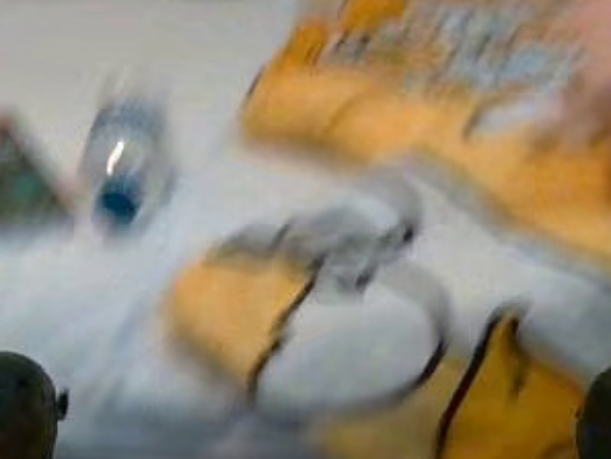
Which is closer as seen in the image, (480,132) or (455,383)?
(455,383)

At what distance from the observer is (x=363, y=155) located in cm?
64.1

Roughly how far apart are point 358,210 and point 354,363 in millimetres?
119

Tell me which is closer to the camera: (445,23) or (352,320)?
(352,320)

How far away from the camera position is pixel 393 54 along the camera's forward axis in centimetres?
98.5

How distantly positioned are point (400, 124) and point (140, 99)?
20.2cm

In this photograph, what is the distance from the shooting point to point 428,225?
20.98 inches

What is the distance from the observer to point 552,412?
1.471ft

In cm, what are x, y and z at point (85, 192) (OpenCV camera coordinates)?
(-16.5, -2.7, 62.7)

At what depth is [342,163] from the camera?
2.214ft

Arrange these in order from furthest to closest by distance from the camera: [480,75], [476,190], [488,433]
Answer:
[480,75] > [476,190] > [488,433]

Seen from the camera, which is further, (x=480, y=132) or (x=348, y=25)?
(x=348, y=25)

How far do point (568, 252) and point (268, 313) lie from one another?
0.176 m

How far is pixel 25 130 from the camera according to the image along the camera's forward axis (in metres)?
0.751

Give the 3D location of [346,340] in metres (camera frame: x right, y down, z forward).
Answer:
(0.023, 0.064, 0.471)

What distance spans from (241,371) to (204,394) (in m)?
0.031

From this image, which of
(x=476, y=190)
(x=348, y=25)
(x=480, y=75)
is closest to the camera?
(x=476, y=190)

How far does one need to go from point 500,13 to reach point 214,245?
32.90 inches

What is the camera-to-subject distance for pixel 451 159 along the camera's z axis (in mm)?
578

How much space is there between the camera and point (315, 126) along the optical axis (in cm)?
69.4

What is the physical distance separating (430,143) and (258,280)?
6.95 inches

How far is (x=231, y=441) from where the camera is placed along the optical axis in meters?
0.484

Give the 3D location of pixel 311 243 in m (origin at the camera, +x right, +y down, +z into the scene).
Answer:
(0.004, 0.010, 0.530)
